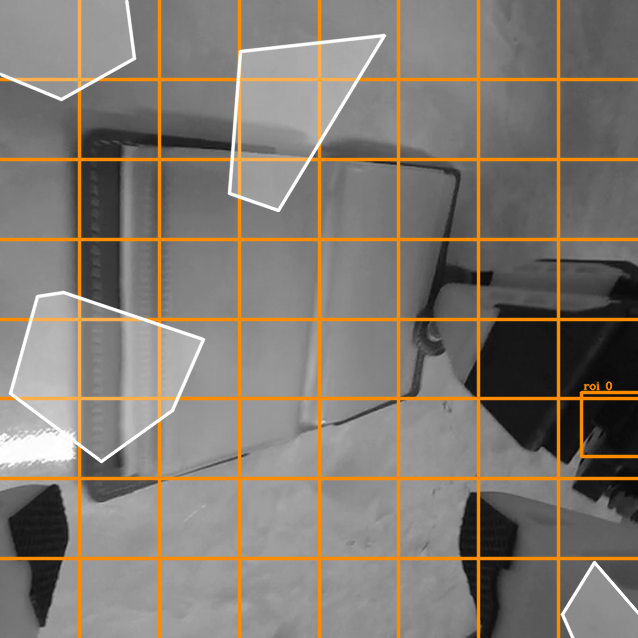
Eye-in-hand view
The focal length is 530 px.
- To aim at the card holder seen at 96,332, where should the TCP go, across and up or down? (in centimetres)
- Left: 5 centimetres / up: 1 centimetre
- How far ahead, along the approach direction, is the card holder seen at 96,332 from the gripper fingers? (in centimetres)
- 6 centimetres
